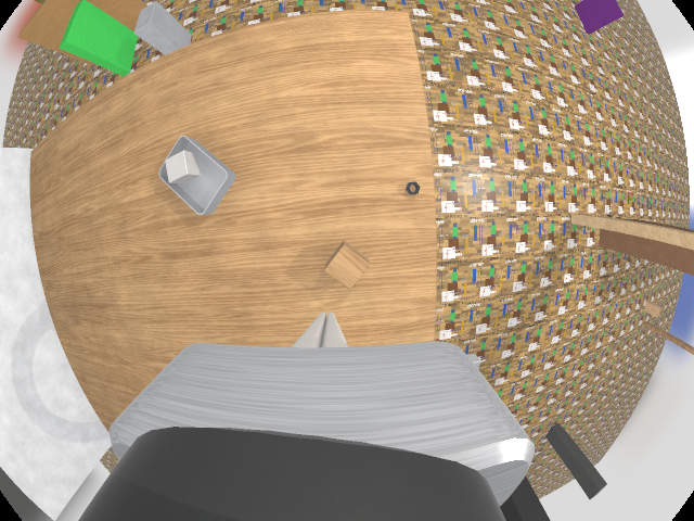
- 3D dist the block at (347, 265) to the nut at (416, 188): 0.161 m.
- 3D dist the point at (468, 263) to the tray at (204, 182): 1.198 m.
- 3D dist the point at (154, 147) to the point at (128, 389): 0.657 m.
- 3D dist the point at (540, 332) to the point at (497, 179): 1.027 m.
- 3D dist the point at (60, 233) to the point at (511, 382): 2.347 m.
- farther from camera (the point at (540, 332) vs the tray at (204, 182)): The point at (540, 332).
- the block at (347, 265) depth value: 0.366 m.
